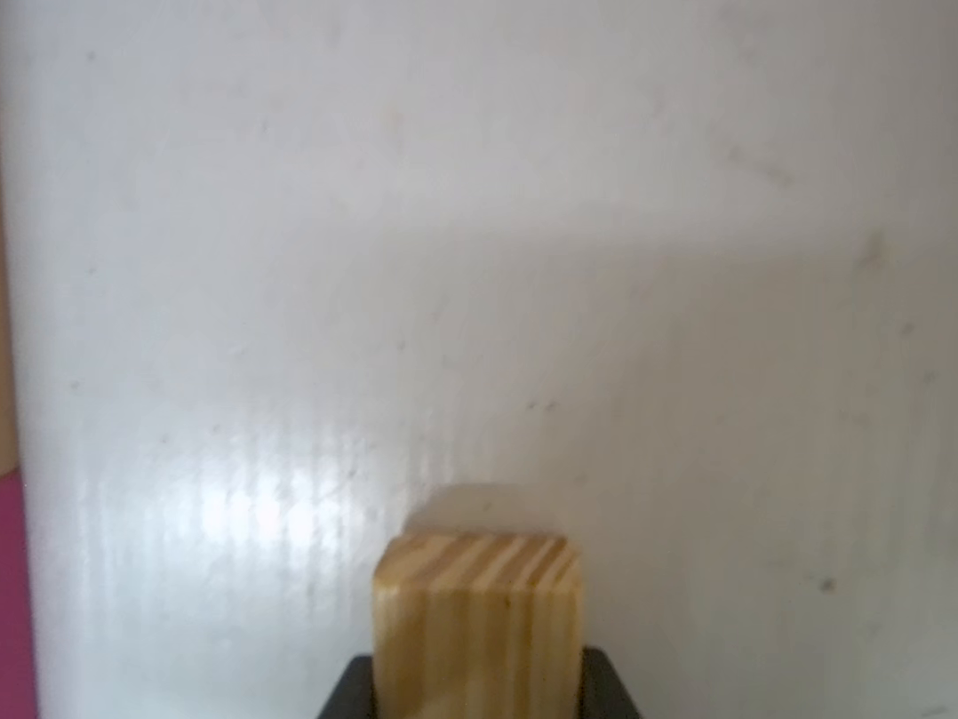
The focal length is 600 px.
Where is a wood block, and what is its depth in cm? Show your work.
Pixel: (475, 600)
Edges: (378, 714), (577, 714)
Span in pixels = 577 - 378 = 199 px
True span ≈ 2.7 cm
Depth = focal length · true span / span in pixels = 600 · 2.7 / 199 = 8.1 cm
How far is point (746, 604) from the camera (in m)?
0.101
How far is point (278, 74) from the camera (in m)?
0.090
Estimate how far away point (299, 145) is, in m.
0.091
